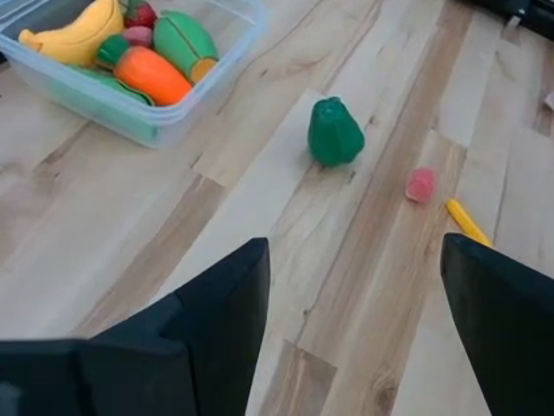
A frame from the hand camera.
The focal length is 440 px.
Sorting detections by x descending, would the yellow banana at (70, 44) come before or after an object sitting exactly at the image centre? After.
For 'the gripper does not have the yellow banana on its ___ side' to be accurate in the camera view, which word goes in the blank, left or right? Right.
